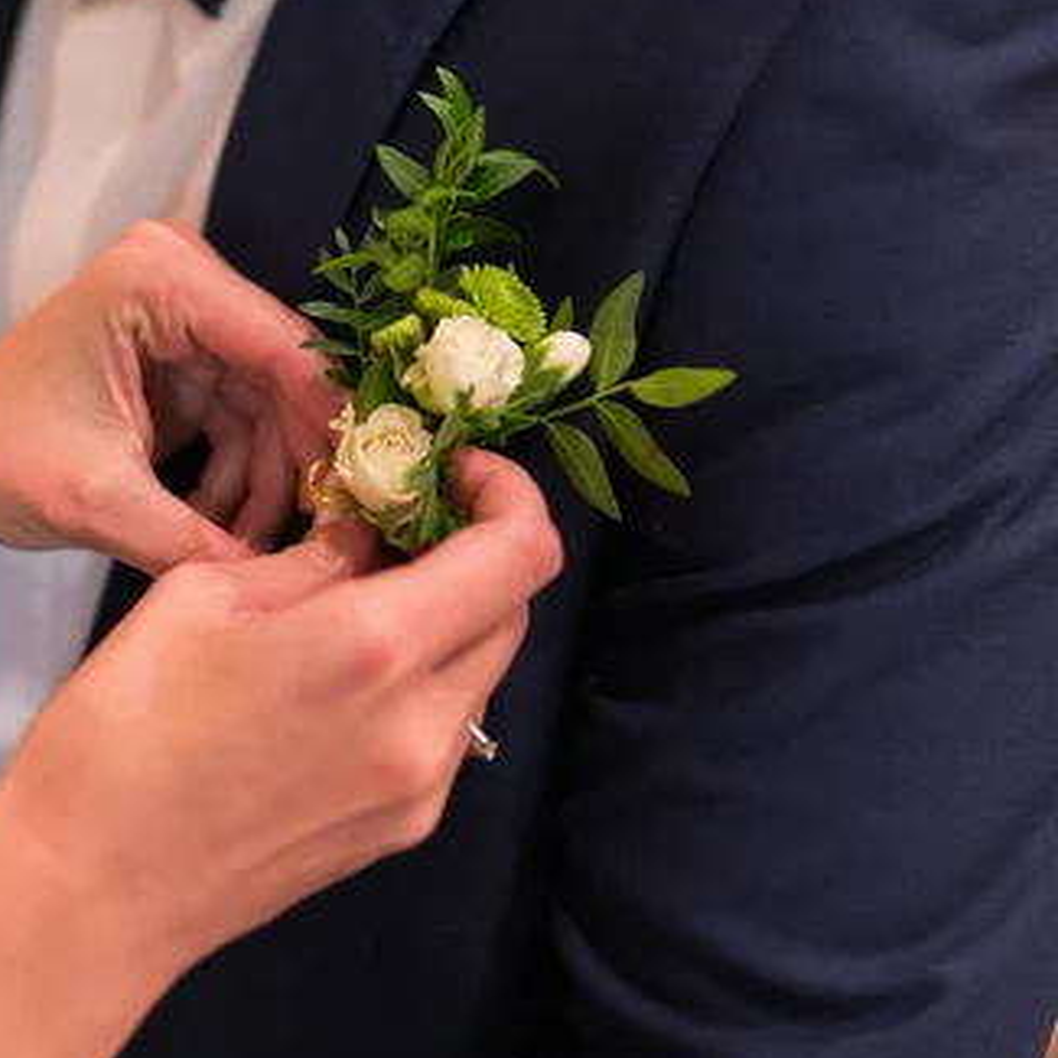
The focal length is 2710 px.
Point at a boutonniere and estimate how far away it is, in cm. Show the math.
Location: (473, 346)
Endpoints: (375, 154), (616, 519)
Apparent size = √((616 - 375)² + (519 - 154)²) = 437 px
Actual size ≈ 9.9 cm
Depth = focal length × actual size / apparent size = 2710 × 9.9 / 437 = 61.4 cm
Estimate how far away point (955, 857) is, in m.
0.644
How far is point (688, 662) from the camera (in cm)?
65.7
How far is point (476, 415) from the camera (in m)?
0.602
